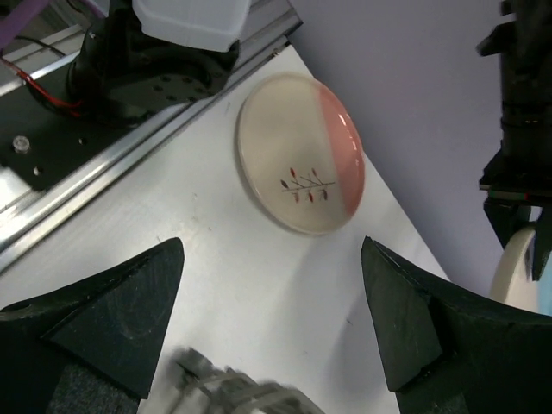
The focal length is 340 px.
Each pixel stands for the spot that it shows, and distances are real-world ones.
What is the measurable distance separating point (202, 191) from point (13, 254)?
159 millimetres

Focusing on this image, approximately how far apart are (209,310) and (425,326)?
0.896ft

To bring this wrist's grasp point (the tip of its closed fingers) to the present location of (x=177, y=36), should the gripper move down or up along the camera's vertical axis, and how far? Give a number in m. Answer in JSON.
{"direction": "up", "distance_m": 0.109}

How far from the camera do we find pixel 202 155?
34.9 cm

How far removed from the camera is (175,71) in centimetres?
20.3

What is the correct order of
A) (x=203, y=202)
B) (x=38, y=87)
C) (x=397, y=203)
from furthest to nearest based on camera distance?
(x=397, y=203) > (x=203, y=202) > (x=38, y=87)

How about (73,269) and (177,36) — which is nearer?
(177,36)

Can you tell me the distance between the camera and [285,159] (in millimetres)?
411

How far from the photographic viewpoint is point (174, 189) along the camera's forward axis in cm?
32.4

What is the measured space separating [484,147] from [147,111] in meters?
0.433

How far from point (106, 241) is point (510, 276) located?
0.324 metres

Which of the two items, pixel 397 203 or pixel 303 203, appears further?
pixel 397 203

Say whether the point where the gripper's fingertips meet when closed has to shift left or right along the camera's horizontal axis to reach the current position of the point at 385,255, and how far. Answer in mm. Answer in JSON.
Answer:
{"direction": "right", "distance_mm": 42}

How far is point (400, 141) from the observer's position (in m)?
0.529

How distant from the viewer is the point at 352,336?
1.426 feet

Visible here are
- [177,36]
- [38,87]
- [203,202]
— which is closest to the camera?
[177,36]

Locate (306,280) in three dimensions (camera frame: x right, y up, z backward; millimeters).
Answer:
(29, -90, -405)

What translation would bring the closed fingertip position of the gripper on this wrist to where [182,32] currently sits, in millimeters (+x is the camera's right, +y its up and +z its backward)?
(-47, 110, -28)

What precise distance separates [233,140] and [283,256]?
5.62 inches

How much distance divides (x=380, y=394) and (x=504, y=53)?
41.9cm

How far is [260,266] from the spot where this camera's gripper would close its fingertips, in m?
0.225

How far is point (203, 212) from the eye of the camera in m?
0.338

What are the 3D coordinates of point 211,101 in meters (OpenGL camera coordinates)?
(-0.077, 0.113, -0.367)

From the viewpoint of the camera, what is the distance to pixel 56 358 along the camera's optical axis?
0.224 feet

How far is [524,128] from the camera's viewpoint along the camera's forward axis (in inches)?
10.70

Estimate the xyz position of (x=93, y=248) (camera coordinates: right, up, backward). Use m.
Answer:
(-0.153, -0.035, -0.272)

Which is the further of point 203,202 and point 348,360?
point 348,360
